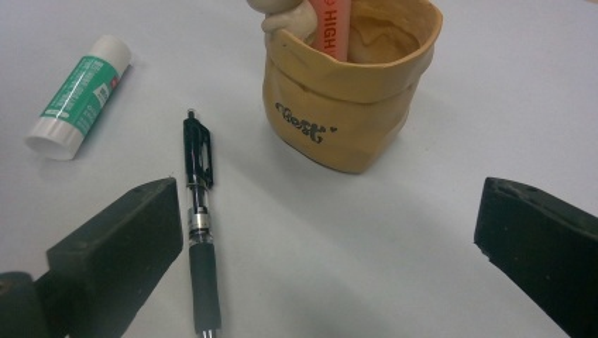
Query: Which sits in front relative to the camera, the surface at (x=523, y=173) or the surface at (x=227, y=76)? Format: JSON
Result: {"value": "surface at (x=523, y=173)"}
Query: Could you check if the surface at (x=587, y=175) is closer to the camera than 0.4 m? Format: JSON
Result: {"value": true}
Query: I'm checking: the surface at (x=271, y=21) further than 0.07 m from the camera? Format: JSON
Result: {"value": true}
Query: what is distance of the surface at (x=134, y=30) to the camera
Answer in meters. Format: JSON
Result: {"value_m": 0.270}
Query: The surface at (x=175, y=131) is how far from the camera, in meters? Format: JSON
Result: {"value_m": 0.200}
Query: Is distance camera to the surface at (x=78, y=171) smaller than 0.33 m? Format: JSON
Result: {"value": true}
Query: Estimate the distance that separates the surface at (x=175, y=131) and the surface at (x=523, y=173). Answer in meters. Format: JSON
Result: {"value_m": 0.212}
